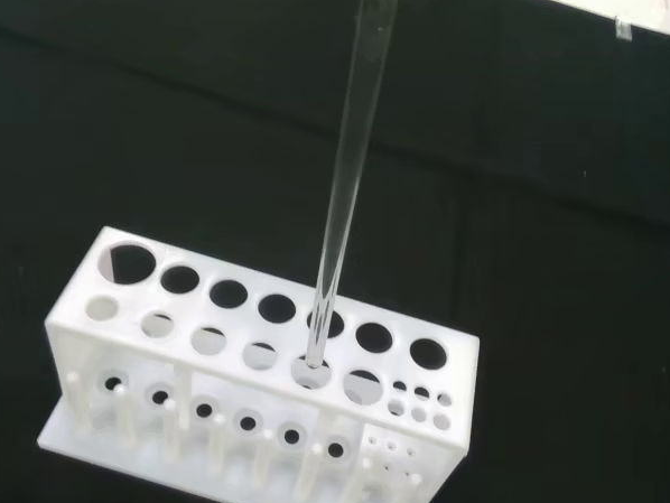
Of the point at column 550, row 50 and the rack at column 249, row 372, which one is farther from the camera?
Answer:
The point at column 550, row 50 is farther.
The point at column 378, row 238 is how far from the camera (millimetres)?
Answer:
I'd estimate 551 mm.
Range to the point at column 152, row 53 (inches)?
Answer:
The camera is 25.3 in from the point at column 152, row 53.
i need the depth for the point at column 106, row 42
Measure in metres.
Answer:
Roughly 0.641 m.
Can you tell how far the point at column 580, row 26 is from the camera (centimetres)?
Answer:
82.1 cm from the camera.
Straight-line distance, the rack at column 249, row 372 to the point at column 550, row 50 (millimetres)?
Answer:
Looks like 584 mm.
